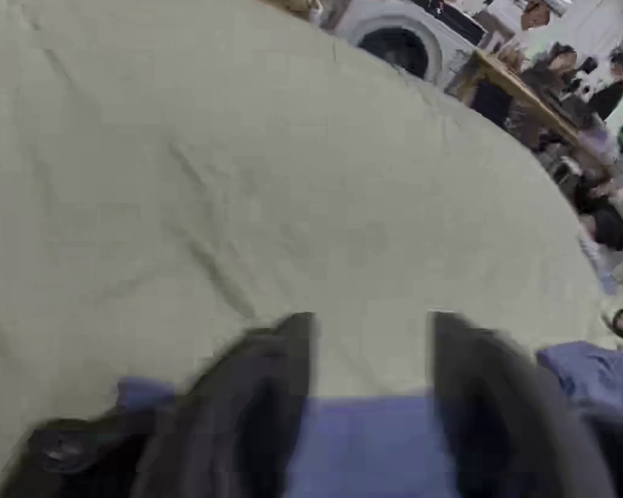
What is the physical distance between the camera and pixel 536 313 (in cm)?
45.1

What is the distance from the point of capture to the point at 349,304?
1.019 ft

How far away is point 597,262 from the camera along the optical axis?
0.763m

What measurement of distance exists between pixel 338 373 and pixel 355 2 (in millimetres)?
1329

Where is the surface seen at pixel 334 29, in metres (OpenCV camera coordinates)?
(0.069, -0.883, 1.185)

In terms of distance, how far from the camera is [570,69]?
5.847 feet

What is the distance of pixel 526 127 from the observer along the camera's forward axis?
6.885ft

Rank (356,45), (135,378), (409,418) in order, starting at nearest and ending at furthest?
1. (135,378)
2. (409,418)
3. (356,45)

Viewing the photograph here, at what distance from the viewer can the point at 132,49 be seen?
361 millimetres

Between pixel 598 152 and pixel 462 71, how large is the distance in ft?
3.746

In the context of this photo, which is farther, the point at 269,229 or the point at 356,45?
the point at 356,45

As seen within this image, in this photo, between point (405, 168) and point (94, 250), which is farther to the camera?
point (405, 168)

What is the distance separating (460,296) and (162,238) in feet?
1.085

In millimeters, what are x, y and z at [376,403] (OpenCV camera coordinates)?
(47, 128, 263)

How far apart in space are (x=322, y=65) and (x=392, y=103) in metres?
0.179

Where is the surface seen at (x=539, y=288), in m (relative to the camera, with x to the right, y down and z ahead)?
(0.384, 0.087, 0.505)

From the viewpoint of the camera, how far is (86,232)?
8.90 inches

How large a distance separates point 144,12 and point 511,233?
76.5cm

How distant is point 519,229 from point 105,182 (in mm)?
689

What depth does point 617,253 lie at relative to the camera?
1431 millimetres

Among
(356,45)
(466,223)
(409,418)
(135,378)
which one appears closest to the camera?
(135,378)

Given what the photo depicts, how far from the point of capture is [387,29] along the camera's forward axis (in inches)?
45.57
